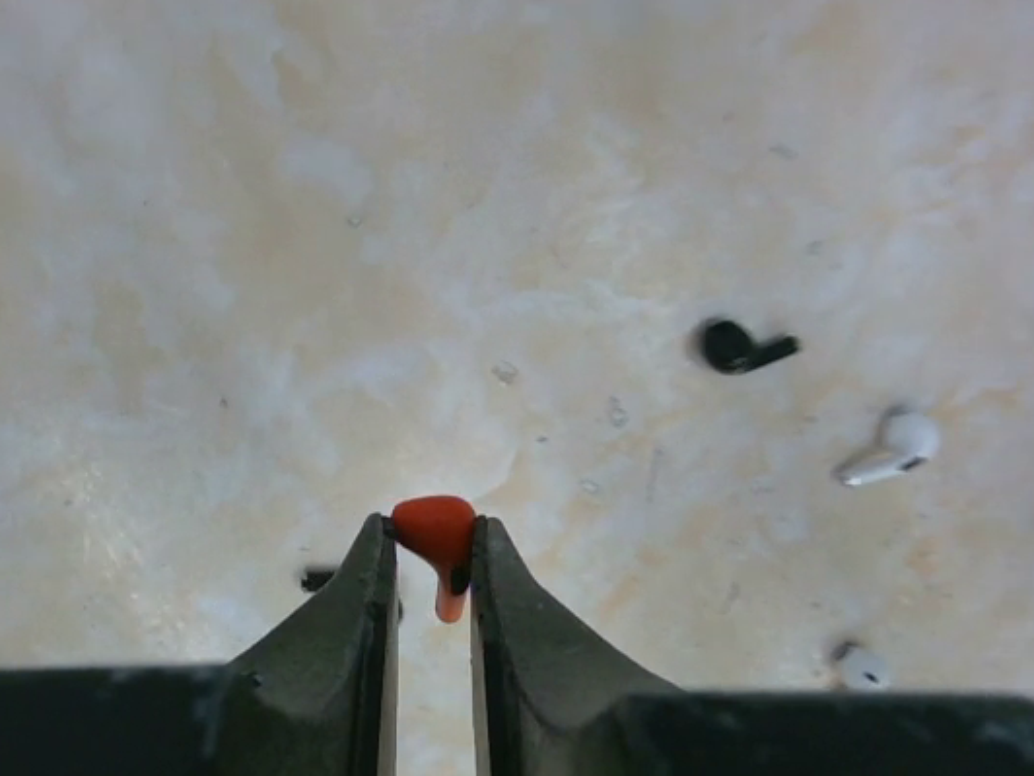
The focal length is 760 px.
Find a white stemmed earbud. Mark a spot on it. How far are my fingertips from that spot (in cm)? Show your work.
Where the fingertips would meet: at (440, 538), depth ≈ 14.9 cm
White stemmed earbud: at (906, 430), depth ≈ 24.6 cm
Forward = object depth - fingertip depth = 24.6 - 14.9 = 9.7 cm
Right of the fingertips ≈ 15.3 cm
Down from the fingertips ≈ -2.2 cm
Total distance = √(forward² + right² + down²) = √(9.7² + 15.3² + (-2.2)²) = 18.2 cm
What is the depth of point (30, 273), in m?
0.202
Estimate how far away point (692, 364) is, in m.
0.236
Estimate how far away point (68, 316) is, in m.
0.206
